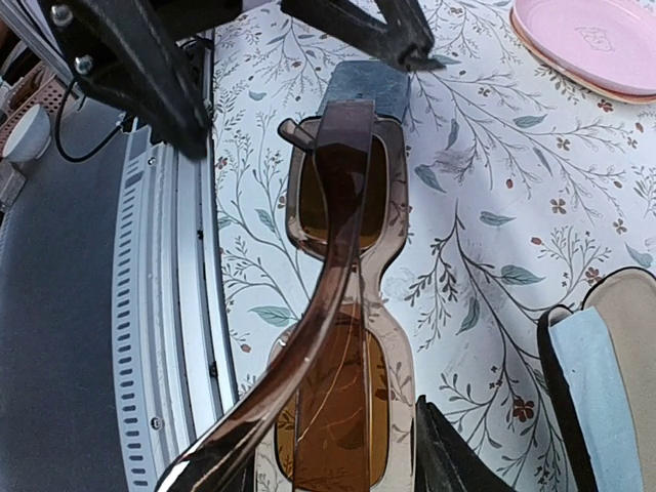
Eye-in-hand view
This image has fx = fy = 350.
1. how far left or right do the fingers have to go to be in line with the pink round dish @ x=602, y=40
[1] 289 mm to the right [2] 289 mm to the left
1
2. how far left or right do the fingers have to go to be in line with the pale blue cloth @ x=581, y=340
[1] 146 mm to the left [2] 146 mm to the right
2
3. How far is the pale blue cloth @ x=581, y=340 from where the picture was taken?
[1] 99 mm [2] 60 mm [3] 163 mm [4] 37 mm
3
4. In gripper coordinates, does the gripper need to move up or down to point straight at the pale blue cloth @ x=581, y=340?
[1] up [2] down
2
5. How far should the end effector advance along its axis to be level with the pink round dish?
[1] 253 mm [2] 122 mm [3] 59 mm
1
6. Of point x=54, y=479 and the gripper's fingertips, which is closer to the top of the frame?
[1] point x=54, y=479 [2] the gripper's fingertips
2
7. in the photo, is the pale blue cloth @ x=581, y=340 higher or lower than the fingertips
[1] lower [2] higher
2
